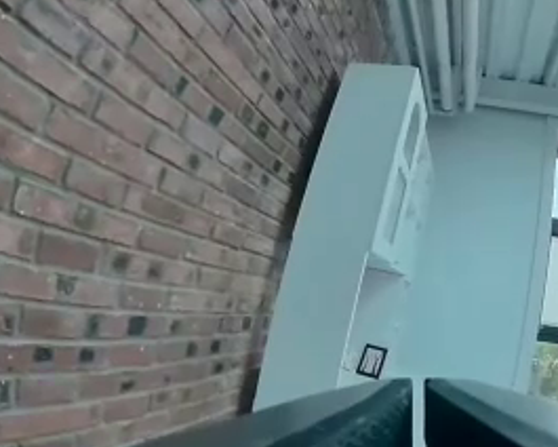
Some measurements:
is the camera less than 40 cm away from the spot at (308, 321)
no
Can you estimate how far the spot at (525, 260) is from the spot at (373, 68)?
approx. 158 cm
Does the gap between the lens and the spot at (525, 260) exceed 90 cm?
yes
